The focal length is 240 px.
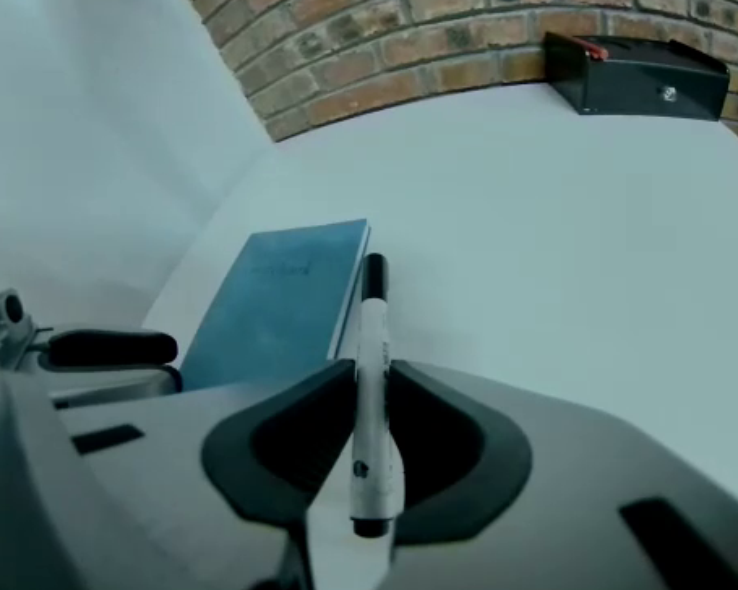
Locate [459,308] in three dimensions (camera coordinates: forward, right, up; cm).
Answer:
(14.4, 5.5, -0.9)

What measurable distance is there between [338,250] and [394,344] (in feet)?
0.290

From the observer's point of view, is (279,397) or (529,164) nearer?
(279,397)

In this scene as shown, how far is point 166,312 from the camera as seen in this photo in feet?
0.873

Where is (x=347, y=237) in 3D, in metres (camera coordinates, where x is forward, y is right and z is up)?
(0.196, -0.018, 0.047)

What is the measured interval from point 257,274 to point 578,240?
0.850 feet

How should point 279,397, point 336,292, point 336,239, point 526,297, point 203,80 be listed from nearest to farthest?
point 279,397
point 526,297
point 336,292
point 336,239
point 203,80

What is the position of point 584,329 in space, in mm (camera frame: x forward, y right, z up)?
(109, 116, -24)

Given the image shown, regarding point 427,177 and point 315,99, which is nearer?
point 427,177

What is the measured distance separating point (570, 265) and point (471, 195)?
0.097 meters

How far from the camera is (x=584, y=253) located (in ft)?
0.408

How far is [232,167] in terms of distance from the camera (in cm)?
39.6

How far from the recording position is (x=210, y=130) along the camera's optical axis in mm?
335

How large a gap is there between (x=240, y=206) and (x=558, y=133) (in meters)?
0.431

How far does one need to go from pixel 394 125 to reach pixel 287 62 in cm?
24.5

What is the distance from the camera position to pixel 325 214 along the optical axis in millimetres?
242

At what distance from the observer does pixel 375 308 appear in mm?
138

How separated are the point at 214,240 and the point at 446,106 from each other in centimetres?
39.6

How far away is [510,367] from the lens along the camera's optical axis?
0.119 meters

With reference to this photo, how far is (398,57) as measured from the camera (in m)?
0.271

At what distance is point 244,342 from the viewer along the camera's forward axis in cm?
18.1

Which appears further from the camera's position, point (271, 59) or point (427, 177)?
point (271, 59)

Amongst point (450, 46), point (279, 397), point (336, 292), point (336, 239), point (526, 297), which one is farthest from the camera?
point (450, 46)
